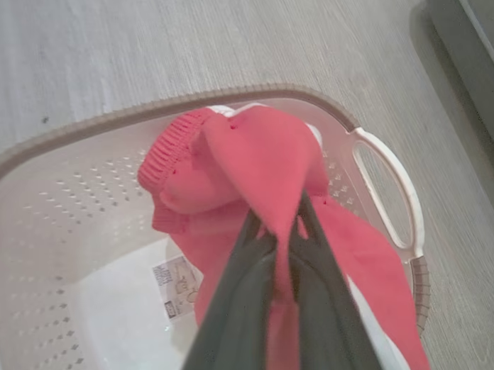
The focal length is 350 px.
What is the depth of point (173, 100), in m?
0.260
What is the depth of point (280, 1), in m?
0.532
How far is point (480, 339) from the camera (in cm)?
44.2
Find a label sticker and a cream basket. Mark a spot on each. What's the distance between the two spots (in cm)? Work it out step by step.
Label sticker: pixel (174, 280), depth ~ 35.0 cm
Cream basket: pixel (124, 117), depth ~ 24.0 cm
Gap across the image ~ 15.4 cm
Depth gap = 35.0 - 24.0 = 11.0 cm
Straight-line distance = sqrt(gap across the image**2 + depth gap**2) = sqrt(15.4**2 + 11.0**2) = 18.9 cm
